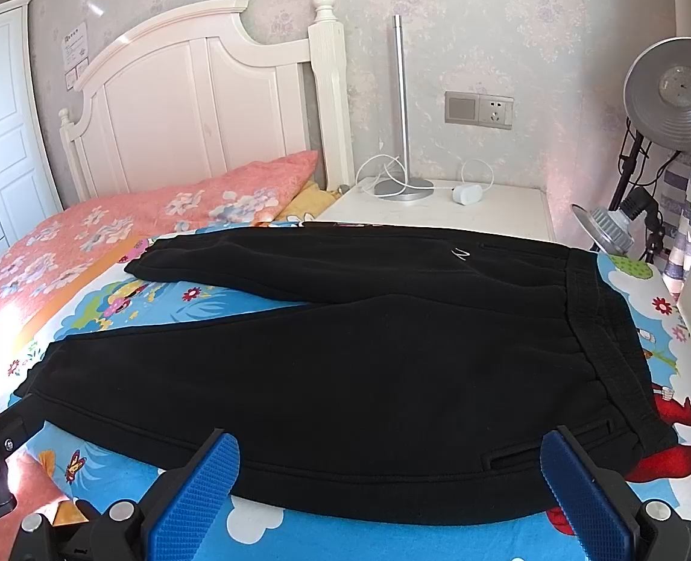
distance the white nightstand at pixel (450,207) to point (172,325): 0.596 m.
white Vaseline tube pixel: Not in the image.
